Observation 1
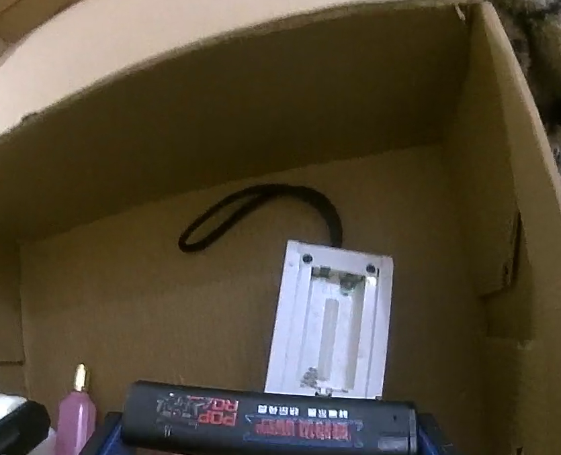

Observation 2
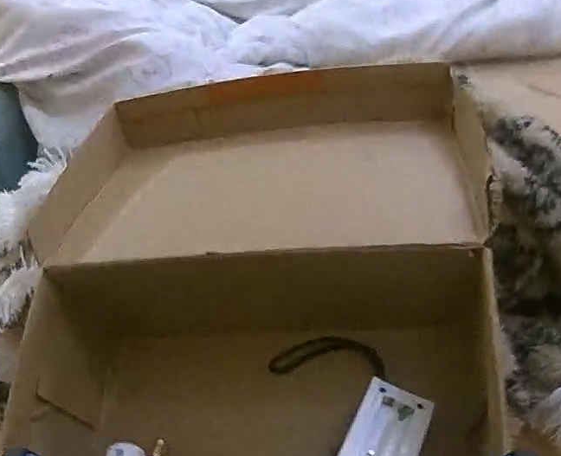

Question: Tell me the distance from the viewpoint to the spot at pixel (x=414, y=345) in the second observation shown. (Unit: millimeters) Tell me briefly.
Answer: Maybe 356 millimetres.

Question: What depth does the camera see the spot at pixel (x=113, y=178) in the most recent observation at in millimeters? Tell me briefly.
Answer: Roughly 428 millimetres from the viewpoint.

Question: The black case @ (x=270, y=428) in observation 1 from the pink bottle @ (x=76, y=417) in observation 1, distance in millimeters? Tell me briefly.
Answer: Somewhere around 148 millimetres.

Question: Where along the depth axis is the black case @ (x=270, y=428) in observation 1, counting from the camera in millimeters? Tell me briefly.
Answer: The camera is 96 millimetres from the black case @ (x=270, y=428) in observation 1.

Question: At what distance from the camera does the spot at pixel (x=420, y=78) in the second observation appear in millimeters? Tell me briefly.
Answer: 405 millimetres.

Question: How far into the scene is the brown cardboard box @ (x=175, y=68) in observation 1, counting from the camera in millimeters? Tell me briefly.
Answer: It's about 123 millimetres away.

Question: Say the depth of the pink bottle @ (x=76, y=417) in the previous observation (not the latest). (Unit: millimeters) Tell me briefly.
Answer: I'd estimate 185 millimetres.

